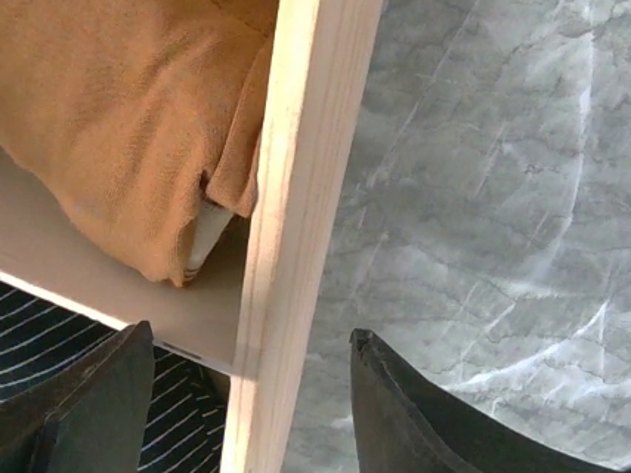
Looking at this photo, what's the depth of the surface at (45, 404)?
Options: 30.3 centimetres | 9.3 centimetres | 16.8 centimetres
9.3 centimetres
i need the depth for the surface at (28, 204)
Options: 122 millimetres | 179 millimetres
179 millimetres
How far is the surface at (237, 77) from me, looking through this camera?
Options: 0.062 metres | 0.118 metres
0.118 metres
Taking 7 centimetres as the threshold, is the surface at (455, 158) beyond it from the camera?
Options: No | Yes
Yes
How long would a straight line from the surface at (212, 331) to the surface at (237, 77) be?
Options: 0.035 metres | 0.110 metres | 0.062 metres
0.062 metres
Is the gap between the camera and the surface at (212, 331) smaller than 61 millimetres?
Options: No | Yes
No
